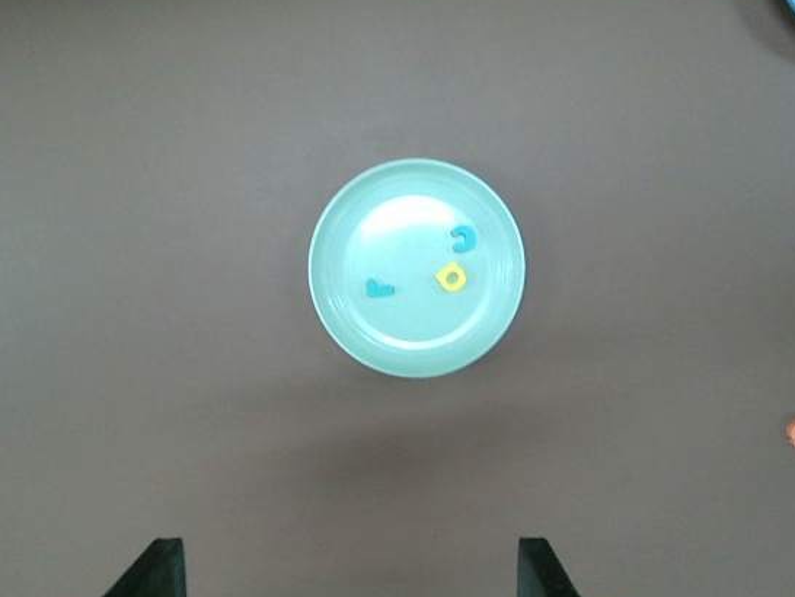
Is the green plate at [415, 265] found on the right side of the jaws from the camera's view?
Yes
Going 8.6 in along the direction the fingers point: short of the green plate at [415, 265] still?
Yes
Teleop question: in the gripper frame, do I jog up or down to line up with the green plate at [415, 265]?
Up
